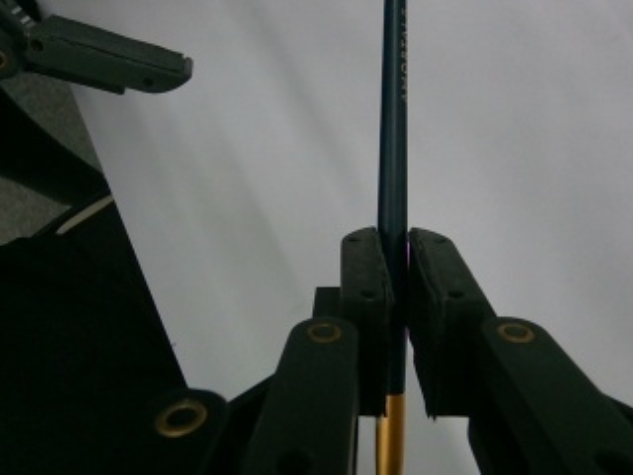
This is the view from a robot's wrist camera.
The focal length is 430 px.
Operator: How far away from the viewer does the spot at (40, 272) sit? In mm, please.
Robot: 339 millimetres
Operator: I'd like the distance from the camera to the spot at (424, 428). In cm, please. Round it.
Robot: 20 centimetres
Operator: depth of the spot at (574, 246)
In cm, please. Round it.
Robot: 19 centimetres
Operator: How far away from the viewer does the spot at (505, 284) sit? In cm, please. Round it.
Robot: 20 centimetres
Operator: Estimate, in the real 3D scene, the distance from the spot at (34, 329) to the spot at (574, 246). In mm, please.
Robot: 316 millimetres
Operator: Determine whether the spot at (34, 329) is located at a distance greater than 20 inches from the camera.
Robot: no
